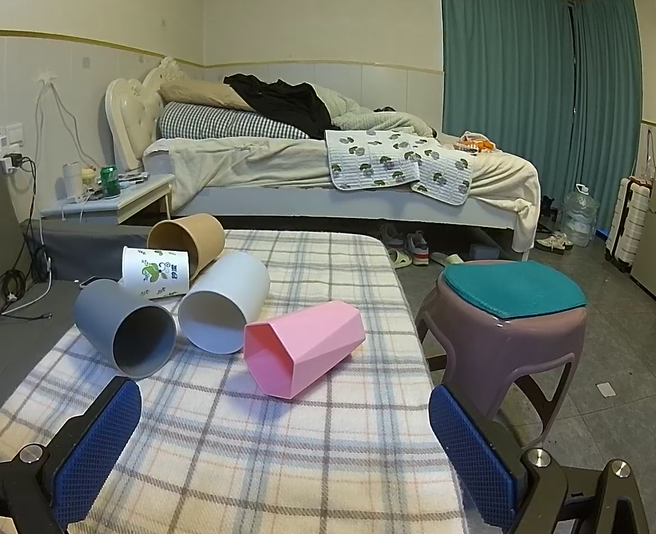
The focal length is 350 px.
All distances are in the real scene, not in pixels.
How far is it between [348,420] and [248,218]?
152.0cm

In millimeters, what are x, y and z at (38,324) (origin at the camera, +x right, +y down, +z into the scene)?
(-689, 133, 609)

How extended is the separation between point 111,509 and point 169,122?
6.023 ft

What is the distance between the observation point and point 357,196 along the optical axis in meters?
1.517

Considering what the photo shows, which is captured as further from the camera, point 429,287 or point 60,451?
point 429,287

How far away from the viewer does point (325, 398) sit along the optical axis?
273 mm

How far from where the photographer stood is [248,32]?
243.3 cm

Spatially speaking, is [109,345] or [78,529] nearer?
[78,529]

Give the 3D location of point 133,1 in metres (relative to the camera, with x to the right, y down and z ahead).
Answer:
(-1.043, -1.553, 1.307)

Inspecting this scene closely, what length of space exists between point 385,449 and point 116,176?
1179 mm

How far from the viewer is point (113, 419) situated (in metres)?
0.077

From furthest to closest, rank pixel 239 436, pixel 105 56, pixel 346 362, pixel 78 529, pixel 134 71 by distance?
pixel 134 71
pixel 105 56
pixel 346 362
pixel 239 436
pixel 78 529

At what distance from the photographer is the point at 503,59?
8.338 ft

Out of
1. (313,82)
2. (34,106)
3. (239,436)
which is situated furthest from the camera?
(313,82)

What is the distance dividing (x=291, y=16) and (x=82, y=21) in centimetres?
194.1

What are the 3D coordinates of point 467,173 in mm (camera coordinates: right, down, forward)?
(648, -427, 1466)

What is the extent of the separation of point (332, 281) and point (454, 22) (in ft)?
10.491

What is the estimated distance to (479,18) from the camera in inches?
93.86

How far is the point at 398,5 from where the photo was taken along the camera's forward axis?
93.18 inches

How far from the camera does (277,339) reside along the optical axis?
10.51 inches

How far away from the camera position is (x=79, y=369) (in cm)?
26.5

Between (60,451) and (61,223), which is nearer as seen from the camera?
(60,451)

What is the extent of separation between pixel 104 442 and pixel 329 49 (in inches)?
122.93
